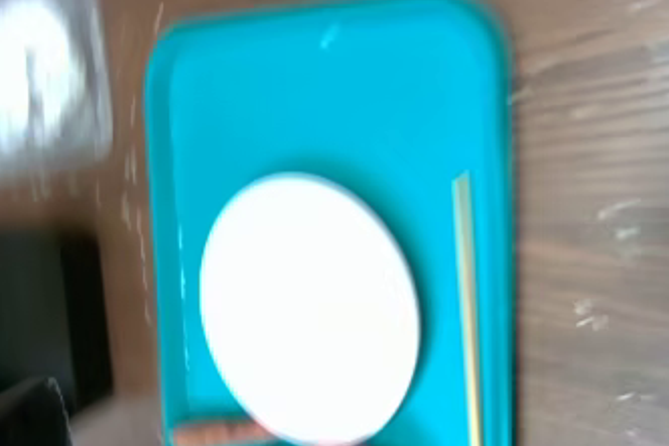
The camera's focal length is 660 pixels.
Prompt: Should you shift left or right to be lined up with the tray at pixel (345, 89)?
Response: left

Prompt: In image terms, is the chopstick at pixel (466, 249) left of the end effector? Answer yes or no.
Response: No.

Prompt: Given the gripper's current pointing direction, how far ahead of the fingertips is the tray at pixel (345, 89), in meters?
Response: 0.356

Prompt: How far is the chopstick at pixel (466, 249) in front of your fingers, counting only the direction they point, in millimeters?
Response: 277

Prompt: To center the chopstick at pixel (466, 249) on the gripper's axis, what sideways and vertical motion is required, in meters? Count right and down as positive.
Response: (0.053, 0.138)

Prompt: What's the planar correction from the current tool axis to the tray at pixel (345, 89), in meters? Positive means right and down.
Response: (-0.024, 0.061)

